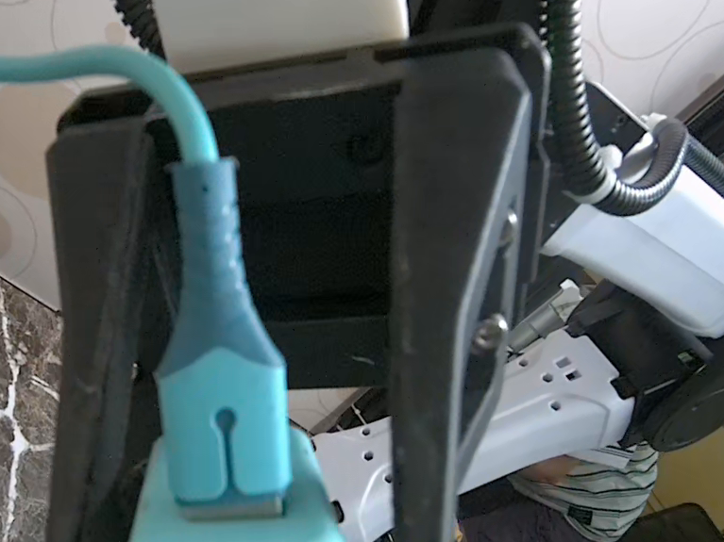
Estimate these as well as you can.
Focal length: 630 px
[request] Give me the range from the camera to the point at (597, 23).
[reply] 25.8 in from the camera.
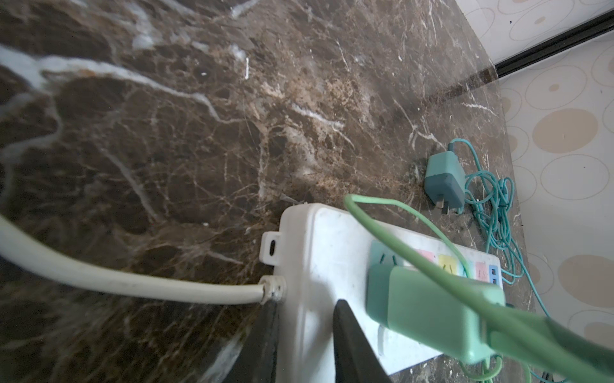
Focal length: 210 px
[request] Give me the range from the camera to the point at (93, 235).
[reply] 3.0 in from the camera.
